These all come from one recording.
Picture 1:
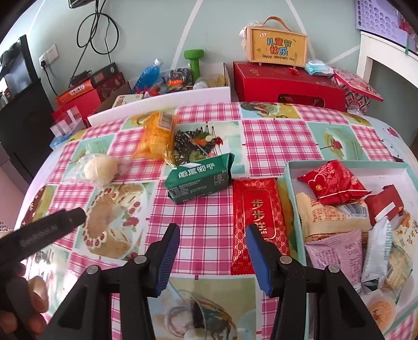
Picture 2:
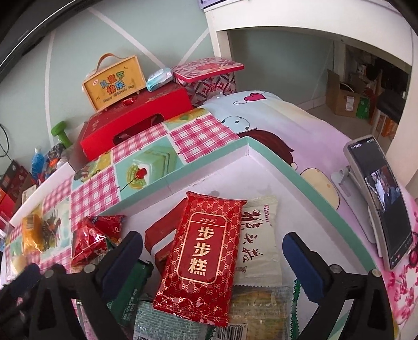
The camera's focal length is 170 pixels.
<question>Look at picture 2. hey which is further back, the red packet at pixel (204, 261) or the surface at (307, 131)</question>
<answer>The surface at (307, 131)</answer>
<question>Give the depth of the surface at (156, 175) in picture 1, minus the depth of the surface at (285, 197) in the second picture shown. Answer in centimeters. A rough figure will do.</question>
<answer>6 cm</answer>
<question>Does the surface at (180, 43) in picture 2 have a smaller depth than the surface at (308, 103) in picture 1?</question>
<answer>Nope</answer>
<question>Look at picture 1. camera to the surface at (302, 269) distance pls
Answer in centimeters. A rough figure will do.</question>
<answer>6 cm</answer>
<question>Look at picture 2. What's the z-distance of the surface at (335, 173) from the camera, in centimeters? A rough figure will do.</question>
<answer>18 cm</answer>
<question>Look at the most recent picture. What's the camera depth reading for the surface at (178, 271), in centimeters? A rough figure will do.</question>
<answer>11 cm</answer>
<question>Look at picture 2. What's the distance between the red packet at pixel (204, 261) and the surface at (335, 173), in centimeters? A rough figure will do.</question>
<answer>20 cm</answer>
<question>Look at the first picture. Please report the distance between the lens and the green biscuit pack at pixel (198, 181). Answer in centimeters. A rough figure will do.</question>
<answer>18 cm</answer>
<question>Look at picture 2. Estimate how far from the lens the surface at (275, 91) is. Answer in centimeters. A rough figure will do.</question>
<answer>89 cm</answer>
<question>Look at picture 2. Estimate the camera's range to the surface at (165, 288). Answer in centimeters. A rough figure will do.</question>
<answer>11 cm</answer>
